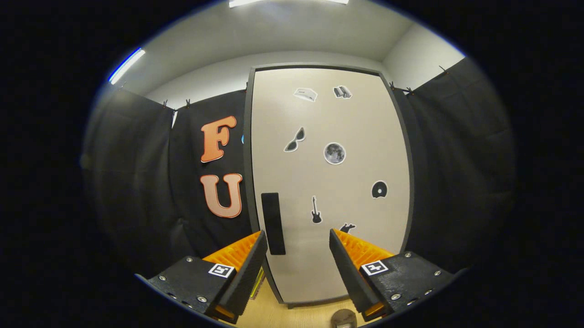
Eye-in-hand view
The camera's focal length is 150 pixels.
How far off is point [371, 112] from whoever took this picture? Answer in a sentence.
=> From where the picture was taken, point [371, 112] is about 25.6 centimetres away.
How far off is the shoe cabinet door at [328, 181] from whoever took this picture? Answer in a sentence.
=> From where the picture was taken, the shoe cabinet door at [328, 181] is about 24.7 centimetres away.
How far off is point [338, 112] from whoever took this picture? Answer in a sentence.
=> From where the picture was taken, point [338, 112] is about 25.5 centimetres away.
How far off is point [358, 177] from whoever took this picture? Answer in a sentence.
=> From where the picture was taken, point [358, 177] is about 24.8 centimetres away.
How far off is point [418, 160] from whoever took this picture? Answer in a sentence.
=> From where the picture was taken, point [418, 160] is about 75.1 centimetres away.
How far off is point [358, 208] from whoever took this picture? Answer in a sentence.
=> From where the picture was taken, point [358, 208] is about 24.5 centimetres away.
